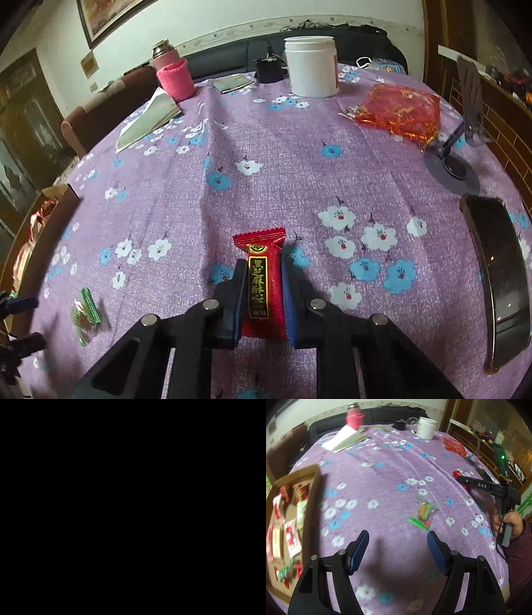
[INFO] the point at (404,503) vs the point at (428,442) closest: point at (404,503)
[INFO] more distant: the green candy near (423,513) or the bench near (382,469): bench
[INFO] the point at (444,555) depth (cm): 7
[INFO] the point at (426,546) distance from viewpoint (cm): 15
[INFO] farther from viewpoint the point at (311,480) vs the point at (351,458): point at (351,458)
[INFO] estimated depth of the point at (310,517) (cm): 13
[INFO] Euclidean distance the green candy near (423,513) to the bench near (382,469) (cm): 15
